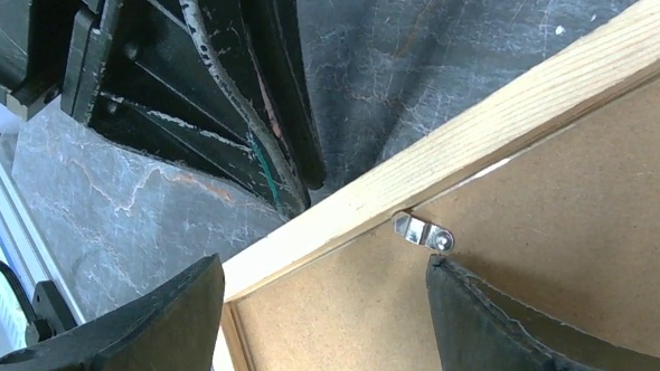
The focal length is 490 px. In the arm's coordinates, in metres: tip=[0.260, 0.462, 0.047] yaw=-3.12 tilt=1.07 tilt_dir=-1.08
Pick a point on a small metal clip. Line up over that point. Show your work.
Small metal clip: at (422, 232)
Going straight down, the gripper lands at: (374, 259)
Error right in the image ≈ 0.019 m
Error up in the image ≈ 0.010 m
Image right, in the arm's axes = (cos(yaw), sin(yaw)) = (cos(-3.12), sin(-3.12)) = (-1.000, -0.022)
Image up, in the arm's axes = (-sin(yaw), cos(yaw)) = (0.022, -1.000)
Move = error right × image right + error up × image up = 0.019 × (-1.000, -0.022) + 0.010 × (0.022, -1.000) = (-0.019, -0.010) m
New position = tip + move = (0.260, 0.462) + (-0.019, -0.010) = (0.241, 0.452) m
Distance to move = √((-0.019)² + (-0.010)²) = 0.021 m
Lined up already (within 0.02 m)? 0.021 ≥ 0.02, so no
